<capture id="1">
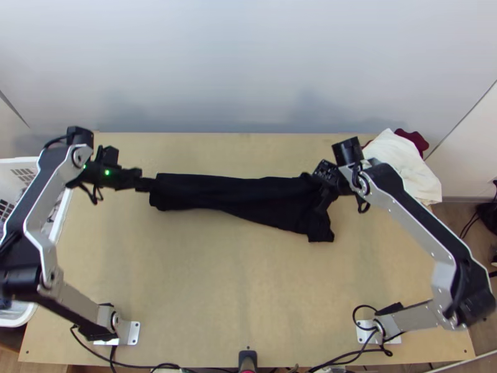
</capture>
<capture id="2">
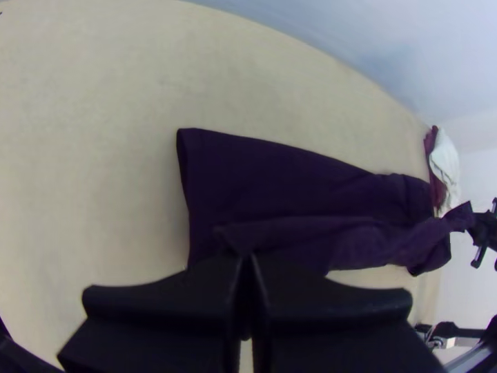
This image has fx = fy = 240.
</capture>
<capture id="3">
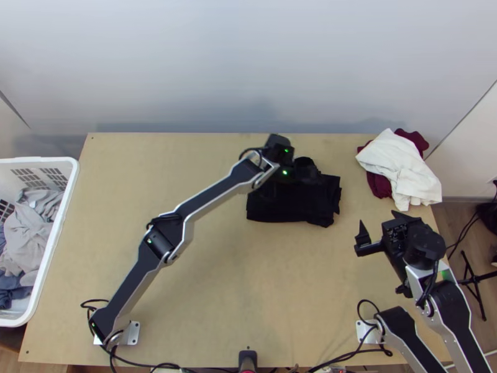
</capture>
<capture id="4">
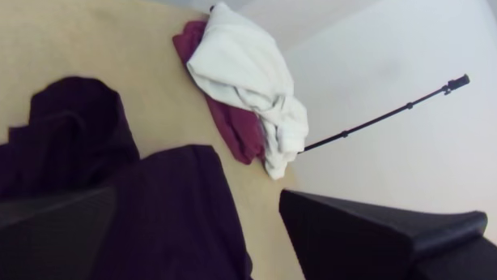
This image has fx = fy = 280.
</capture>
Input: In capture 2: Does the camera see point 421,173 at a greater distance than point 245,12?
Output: Yes
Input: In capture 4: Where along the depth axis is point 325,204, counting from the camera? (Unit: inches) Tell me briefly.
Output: Its depth is about 3.2 inches.
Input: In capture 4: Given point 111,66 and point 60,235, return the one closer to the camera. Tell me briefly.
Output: Point 60,235, it seems.
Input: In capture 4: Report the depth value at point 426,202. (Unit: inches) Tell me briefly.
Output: Around 58.9 inches.
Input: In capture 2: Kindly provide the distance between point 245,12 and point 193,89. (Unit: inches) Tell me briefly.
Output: 11.5 inches
